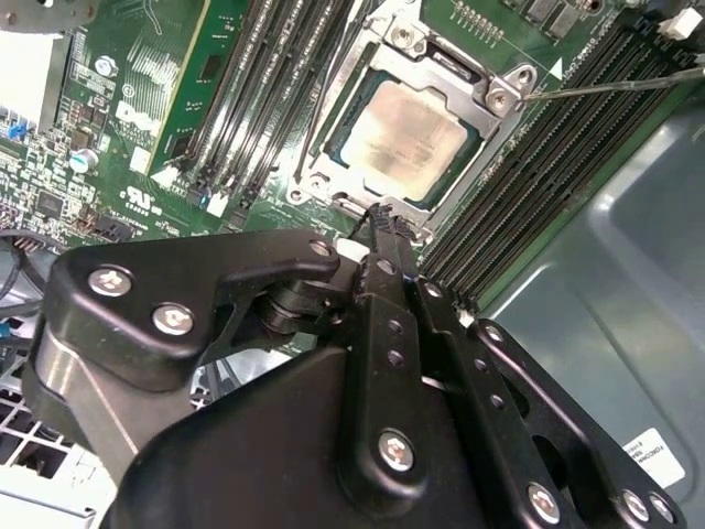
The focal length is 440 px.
Depth-wise, of point column 452, row 435 and point column 398, row 279, the nearer is point column 452, row 435.
Measured from the camera, point column 511, row 172 is nineteen centimetres away.
Between point column 151, row 323 and point column 208, row 157, the greater distance from the camera belongs to point column 208, row 157.
The actual distance between point column 452, row 435 and point column 208, row 157 is close to sixteen centimetres.
Point column 236, row 186 has a depth from the camera of twenty centimetres.
Along the camera's viewing axis, point column 506, row 234 is twenty-one centimetres out.
The real-world distance between point column 398, row 279 and point column 506, row 234 is approximately eleven centimetres.
The distance separating point column 151, row 323 and point column 236, row 186 is roughly fourteen centimetres.
